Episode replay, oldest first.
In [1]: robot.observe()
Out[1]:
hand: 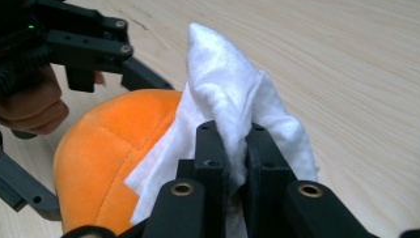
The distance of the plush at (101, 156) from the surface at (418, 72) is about 13.1 inches.
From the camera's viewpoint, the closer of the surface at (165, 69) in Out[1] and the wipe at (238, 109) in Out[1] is the wipe at (238, 109) in Out[1].
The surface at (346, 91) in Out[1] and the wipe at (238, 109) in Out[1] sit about 9.2 inches from each other.
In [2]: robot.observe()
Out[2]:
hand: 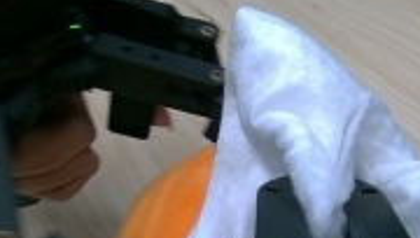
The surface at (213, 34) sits 8.4 inches from the camera.
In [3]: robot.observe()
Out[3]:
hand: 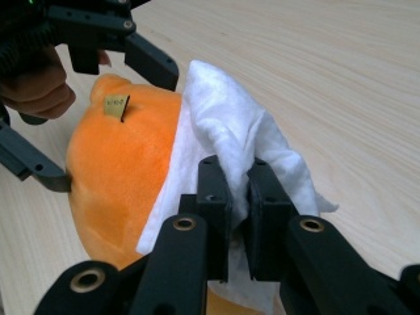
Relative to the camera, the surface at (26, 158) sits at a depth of 5.0 inches.
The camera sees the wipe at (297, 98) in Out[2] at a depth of 4.4 inches.
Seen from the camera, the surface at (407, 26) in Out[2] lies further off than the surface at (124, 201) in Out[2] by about 4.0 inches.
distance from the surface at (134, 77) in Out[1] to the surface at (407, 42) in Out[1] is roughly 13.1 inches
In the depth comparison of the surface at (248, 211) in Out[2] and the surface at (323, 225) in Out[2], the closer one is the surface at (323, 225) in Out[2].
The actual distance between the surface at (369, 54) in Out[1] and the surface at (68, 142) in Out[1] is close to 13.1 inches.
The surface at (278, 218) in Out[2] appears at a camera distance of 3.3 inches.
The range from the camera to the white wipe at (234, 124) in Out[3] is 4.3 inches.
